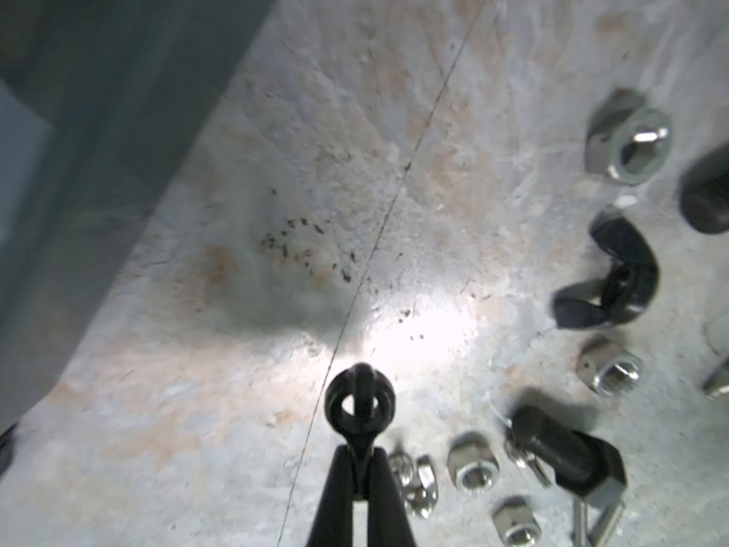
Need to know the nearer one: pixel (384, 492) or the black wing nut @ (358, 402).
pixel (384, 492)
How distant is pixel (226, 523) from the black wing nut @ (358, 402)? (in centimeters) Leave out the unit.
11.8
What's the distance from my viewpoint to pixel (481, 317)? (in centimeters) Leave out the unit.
12.0
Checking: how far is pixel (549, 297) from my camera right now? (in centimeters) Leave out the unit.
12.0
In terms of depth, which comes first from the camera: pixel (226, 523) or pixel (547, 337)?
pixel (547, 337)
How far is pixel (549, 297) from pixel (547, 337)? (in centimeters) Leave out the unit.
1.7
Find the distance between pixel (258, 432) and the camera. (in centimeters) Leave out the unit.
13.4
